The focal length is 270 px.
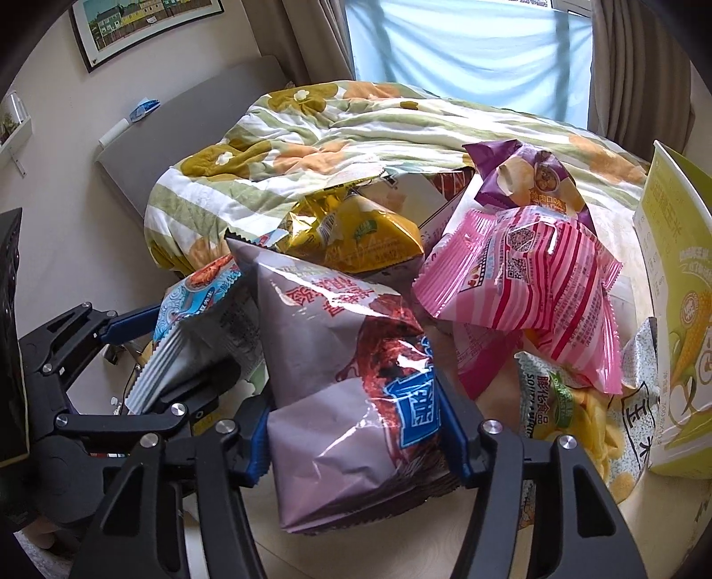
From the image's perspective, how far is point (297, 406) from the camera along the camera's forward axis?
0.082m

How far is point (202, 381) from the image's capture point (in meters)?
0.112

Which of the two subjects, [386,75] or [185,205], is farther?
[386,75]

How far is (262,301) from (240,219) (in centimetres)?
61.0

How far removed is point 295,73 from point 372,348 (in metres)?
1.489

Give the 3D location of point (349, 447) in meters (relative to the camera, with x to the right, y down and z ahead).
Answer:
(-0.002, 0.040, 0.069)

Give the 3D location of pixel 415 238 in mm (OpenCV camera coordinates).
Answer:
(30, -33, 135)

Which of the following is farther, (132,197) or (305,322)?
(132,197)

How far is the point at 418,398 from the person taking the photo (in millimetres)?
81

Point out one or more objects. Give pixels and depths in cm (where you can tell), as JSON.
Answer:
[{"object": "gold bag", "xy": [356, 236], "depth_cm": 15.2}, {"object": "grey-mauve snack bag", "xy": [338, 379], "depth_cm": 8.8}, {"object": "tall yellow-green corn carton", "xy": [677, 290]}, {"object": "light table", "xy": [356, 552]}, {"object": "yellow-and-green chip bag", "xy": [570, 410], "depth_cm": 7.6}, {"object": "floral quilt", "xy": [356, 129], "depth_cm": 73.9}]

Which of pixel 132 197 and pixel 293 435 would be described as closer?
pixel 293 435

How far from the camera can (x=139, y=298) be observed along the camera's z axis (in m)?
0.726

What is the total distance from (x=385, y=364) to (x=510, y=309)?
0.190 ft

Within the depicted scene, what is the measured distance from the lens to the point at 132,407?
7.8 cm

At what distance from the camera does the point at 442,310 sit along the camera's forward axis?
106mm

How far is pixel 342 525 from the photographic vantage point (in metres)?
0.070

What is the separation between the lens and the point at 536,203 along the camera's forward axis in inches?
6.51

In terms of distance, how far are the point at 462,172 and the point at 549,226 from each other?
7.7 centimetres
